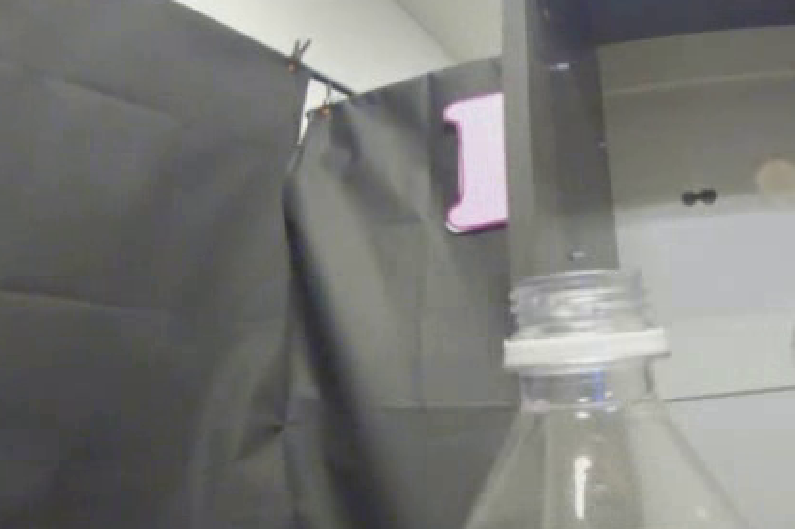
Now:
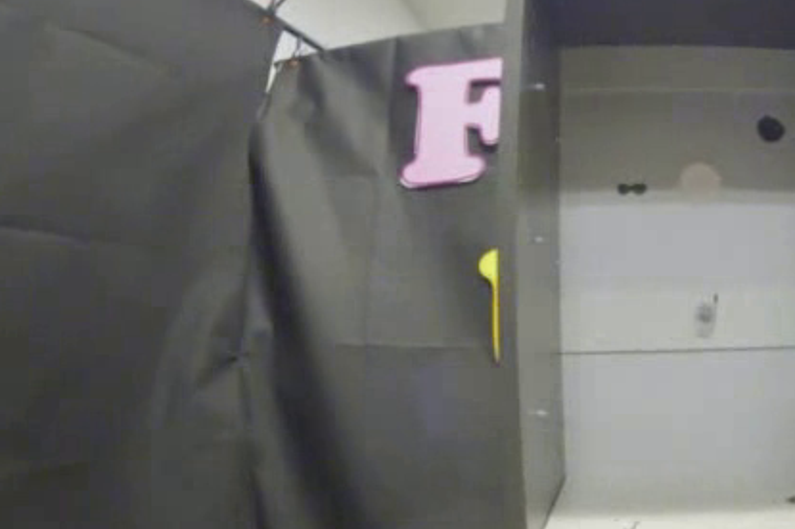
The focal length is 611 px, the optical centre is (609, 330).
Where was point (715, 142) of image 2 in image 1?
[790, 134]
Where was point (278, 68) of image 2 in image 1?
[309, 118]
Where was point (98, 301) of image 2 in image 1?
[119, 368]
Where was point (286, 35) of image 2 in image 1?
[314, 83]
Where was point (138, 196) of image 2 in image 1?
[159, 255]
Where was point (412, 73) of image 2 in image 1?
[449, 109]
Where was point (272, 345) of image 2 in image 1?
[320, 413]
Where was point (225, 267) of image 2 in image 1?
[262, 327]
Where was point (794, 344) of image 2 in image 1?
out of view
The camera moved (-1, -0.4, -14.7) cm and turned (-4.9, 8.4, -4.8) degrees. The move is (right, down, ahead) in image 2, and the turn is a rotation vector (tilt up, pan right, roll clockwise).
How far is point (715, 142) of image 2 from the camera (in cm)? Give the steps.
In image 1: (790, 134)
Lens distortion: too large to triangulate
Depth by eye ~ 78.2 cm
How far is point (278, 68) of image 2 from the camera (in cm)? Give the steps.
In image 1: (309, 118)
Lens distortion: too large to triangulate
Depth by eye ~ 124.5 cm
